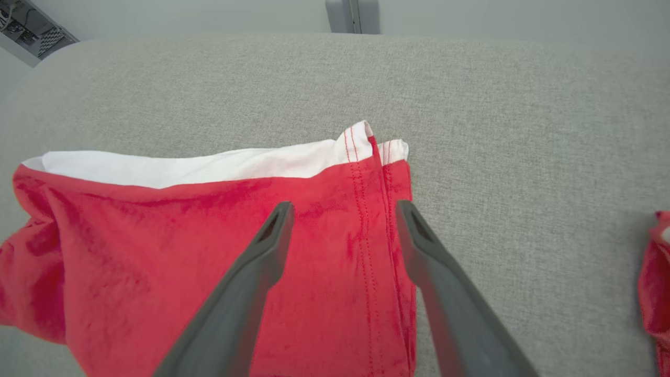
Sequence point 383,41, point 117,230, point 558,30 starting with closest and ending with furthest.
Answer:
point 117,230 < point 383,41 < point 558,30

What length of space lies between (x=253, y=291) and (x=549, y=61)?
0.290 meters

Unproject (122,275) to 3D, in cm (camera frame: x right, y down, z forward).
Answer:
(-15.0, 6.1, 17.6)

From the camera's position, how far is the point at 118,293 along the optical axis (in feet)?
0.561

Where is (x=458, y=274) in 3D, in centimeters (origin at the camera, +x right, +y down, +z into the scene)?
(3.5, 2.4, 7.2)

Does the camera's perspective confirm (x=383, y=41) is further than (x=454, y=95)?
Yes

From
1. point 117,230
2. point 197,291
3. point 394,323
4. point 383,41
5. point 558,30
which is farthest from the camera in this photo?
point 558,30

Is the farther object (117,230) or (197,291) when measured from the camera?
(117,230)

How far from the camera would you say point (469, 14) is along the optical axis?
1.566 ft

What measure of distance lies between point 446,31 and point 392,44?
360mm

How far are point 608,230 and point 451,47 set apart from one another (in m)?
0.193

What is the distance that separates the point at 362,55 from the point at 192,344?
0.875 feet

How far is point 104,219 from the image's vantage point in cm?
19.0

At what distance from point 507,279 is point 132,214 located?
262 millimetres

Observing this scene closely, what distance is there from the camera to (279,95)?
0.244m

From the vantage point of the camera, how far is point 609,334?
0.131 m

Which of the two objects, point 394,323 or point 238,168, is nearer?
point 394,323

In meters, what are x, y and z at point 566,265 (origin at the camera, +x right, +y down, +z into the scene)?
(0.137, 0.045, 0.148)

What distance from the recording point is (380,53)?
252 millimetres

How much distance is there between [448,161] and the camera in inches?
7.31

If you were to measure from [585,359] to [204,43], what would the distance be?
1.467 feet

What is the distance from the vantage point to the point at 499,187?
17.2 centimetres

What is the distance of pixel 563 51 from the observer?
22.0cm
